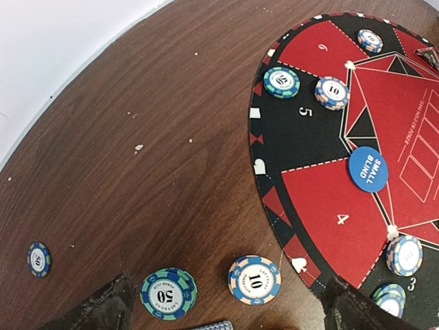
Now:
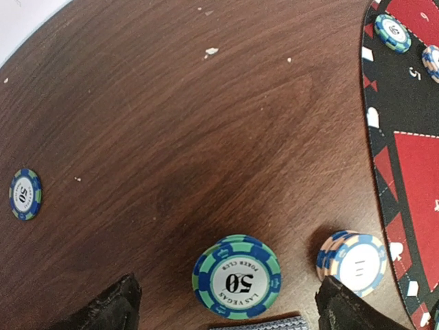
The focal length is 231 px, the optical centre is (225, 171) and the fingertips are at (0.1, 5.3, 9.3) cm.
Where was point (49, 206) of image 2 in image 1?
[56, 266]
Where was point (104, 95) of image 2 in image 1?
[79, 189]
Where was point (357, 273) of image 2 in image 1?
[254, 286]
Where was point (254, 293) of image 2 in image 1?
[175, 302]
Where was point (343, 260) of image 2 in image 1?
[239, 277]
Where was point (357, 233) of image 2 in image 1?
[250, 257]
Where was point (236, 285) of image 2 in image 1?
[163, 298]
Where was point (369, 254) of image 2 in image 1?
[261, 271]
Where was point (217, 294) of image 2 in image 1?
[154, 304]
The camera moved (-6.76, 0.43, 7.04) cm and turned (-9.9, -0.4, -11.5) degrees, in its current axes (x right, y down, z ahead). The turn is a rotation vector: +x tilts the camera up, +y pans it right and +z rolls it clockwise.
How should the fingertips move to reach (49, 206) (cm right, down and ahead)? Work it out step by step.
In image 1: (56, 266)
Lens distortion: too large to triangulate
Depth by eye ≈ 13.3 cm
Right of the camera ≈ -12.8 cm
Down from the camera ≈ 2.5 cm
From the fingertips = (right, down, depth) - fingertips = (-12.8, 2.5, 13.3) - (0.1, 5.3, 9.3) = (-12.9, -2.8, 4.0) cm
Between the fingers? no
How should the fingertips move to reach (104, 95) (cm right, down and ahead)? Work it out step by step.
In image 1: (79, 189)
Lens distortion: too large to triangulate
Depth by eye ≈ 14.4 cm
Right of the camera ≈ -8.7 cm
Down from the camera ≈ -5.4 cm
From the fingertips = (right, down, depth) - fingertips = (-8.7, -5.4, 14.4) - (0.1, 5.3, 9.3) = (-8.8, -10.7, 5.1) cm
Between the fingers? no
